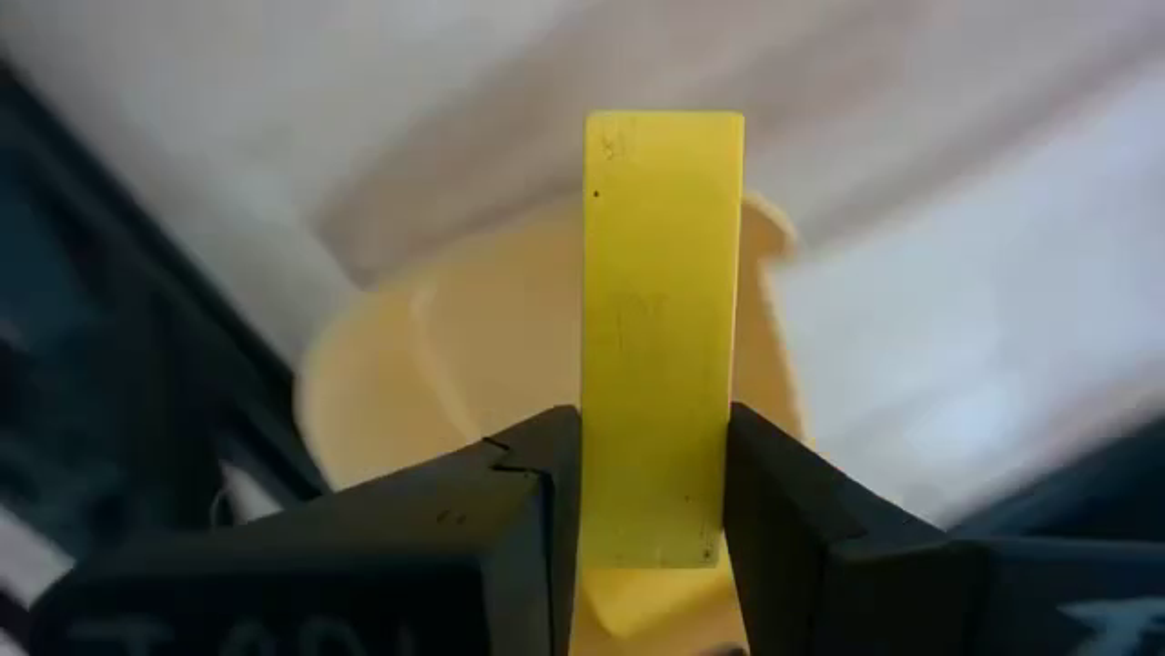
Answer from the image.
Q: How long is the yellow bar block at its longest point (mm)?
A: ~70 millimeters.
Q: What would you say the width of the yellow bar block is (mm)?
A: ~23 millimeters.
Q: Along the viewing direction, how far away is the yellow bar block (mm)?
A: ~87 millimeters.
